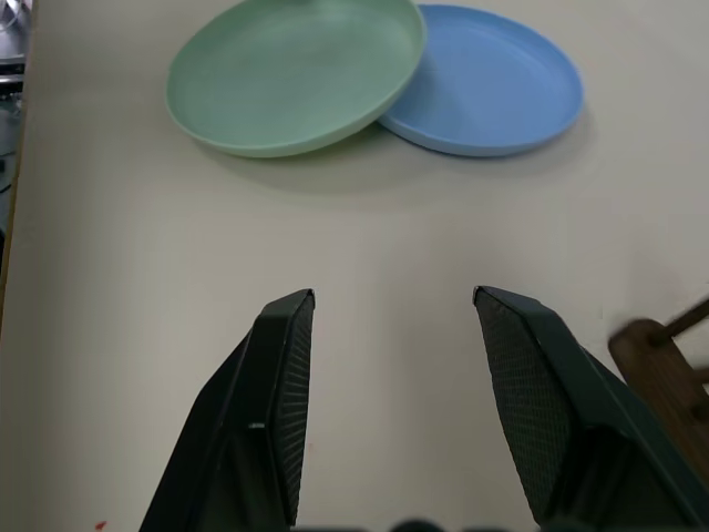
Relative to the camera, is the plates at (294, 73) nearer than point (362, 180)? Return JSON. -> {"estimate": false}
Quick check: how far is point (362, 180) from the plates at (294, 73)? [centimeters] Return JSON. -> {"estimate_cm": 11.6}
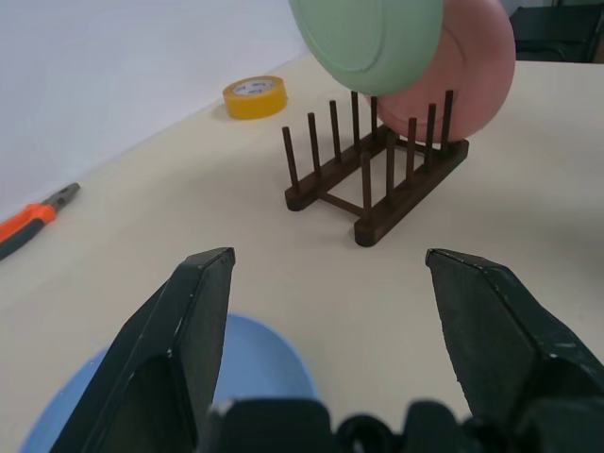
Relative to the camera, is the rack at (390, 175) nearer than the yellow tape roll at (253, 96)? Return JSON. -> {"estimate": true}
Quick check: how far is point (276, 364) from the rack at (390, 175)? [centimeters] Return JSON. -> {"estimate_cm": 19.6}
